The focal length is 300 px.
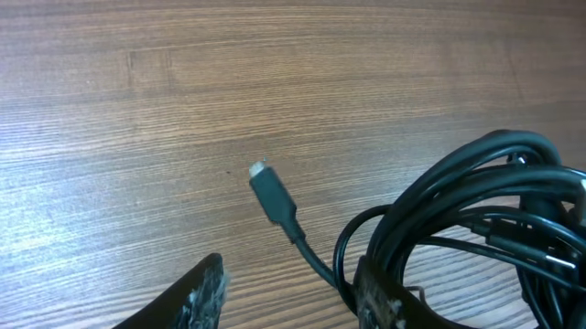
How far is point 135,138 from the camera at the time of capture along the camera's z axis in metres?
0.272

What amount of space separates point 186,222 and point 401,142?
0.796ft

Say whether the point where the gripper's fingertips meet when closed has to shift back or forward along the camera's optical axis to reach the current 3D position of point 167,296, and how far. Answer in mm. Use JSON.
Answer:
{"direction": "back", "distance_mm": 31}

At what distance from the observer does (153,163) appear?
271 millimetres

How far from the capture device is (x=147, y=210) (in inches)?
10.23

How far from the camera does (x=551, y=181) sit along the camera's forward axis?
99 mm

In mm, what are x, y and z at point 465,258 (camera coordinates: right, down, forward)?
(187, 101, 320)

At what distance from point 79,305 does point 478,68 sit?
0.506 meters

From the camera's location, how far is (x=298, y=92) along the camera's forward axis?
1.055 ft

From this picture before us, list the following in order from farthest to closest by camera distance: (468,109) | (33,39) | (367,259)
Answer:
(468,109) > (33,39) > (367,259)

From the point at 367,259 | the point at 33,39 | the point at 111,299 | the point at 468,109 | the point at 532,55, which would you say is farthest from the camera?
the point at 532,55

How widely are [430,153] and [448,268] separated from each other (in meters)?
0.126

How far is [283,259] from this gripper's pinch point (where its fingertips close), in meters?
0.190

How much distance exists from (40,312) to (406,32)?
1.530 feet

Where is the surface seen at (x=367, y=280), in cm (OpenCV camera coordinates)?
(2.0, 3.2, 8.1)

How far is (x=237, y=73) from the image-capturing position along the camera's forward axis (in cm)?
31.1

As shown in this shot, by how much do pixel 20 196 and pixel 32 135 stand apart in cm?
5.2

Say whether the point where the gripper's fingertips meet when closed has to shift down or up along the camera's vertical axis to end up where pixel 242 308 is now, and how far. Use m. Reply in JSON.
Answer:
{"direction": "down", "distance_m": 0.092}

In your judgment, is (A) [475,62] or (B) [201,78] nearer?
(B) [201,78]

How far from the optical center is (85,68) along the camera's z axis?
0.277 metres

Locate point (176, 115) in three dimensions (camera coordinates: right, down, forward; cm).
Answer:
(-11.3, -4.8, 28.6)

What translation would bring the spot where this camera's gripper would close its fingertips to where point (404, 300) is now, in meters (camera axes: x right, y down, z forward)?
(0.025, -0.004, -0.030)

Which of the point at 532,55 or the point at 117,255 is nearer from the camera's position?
the point at 117,255

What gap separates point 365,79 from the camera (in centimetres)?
34.6

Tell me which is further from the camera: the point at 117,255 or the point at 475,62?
the point at 475,62

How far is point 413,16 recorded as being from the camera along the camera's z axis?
386mm

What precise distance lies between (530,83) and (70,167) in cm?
55.6
